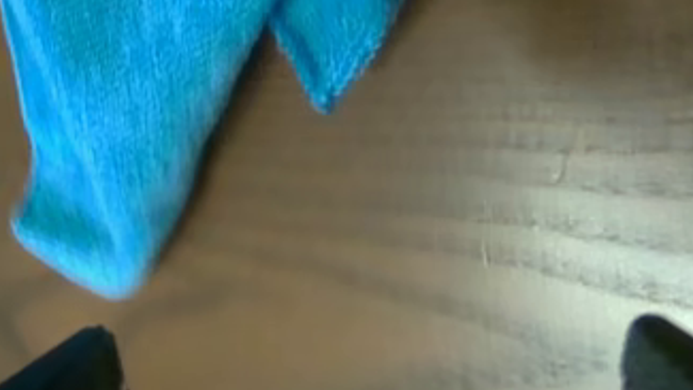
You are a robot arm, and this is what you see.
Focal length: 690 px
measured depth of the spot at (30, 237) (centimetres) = 23.0
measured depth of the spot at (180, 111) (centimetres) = 15.7
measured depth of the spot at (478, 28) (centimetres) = 12.3
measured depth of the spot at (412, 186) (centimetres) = 14.5
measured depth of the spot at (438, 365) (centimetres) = 15.7
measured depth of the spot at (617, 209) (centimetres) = 11.8
